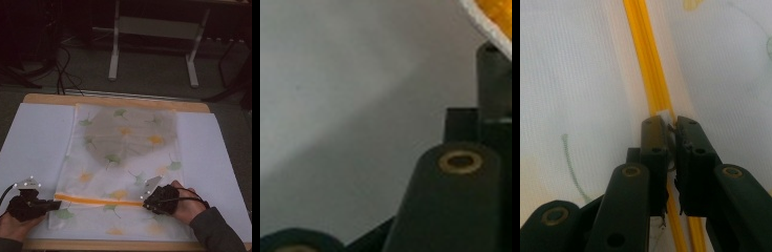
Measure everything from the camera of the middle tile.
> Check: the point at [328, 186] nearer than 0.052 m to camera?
No
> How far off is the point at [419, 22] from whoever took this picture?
12.2 cm
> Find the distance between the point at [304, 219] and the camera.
11.7 cm
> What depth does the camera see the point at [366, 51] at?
12.9 cm
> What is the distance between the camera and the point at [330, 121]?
12.3 cm
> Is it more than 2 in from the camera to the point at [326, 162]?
Yes
